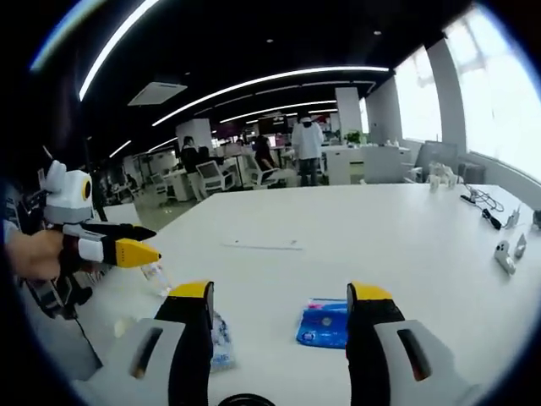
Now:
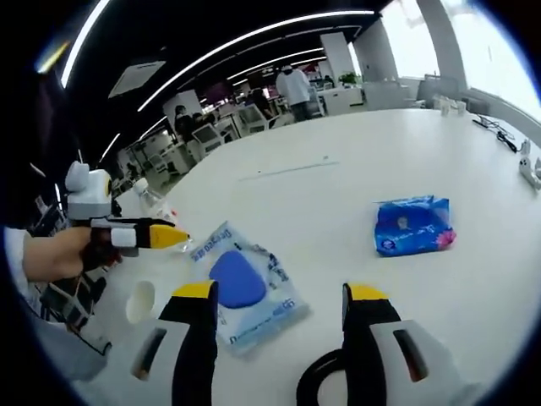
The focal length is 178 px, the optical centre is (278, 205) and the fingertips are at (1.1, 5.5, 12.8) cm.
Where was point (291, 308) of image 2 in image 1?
[225, 360]
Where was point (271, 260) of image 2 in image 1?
[222, 325]
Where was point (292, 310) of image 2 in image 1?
[225, 362]
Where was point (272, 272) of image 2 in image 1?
[220, 334]
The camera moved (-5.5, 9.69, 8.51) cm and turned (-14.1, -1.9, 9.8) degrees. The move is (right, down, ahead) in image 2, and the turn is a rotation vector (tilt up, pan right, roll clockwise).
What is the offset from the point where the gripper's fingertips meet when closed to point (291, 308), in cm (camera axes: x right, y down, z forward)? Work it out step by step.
Match in image 1: (225, 360)
Lens distortion: too large to triangulate
Depth by eye ≈ 17.7 cm
Right of the camera ≈ 1.4 cm
Down from the camera ≈ 11.6 cm
From the fingertips = (right, down, depth) - fingertips = (1.4, 11.6, 17.7) - (1.1, 5.5, 12.8) = (0.3, 6.1, 4.9) cm
Would closing now pinch that exact spot? no
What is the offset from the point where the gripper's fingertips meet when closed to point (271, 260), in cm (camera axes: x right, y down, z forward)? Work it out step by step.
Match in image 1: (222, 325)
Lens distortion: too large to triangulate
Depth by eye ≈ 24.7 cm
Right of the camera ≈ -1.0 cm
Down from the camera ≈ 7.8 cm
From the fingertips = (right, down, depth) - fingertips = (-1.0, 7.8, 24.7) - (1.1, 5.5, 12.8) = (-2.1, 2.3, 11.9) cm
Would closing now pinch that exact spot? no
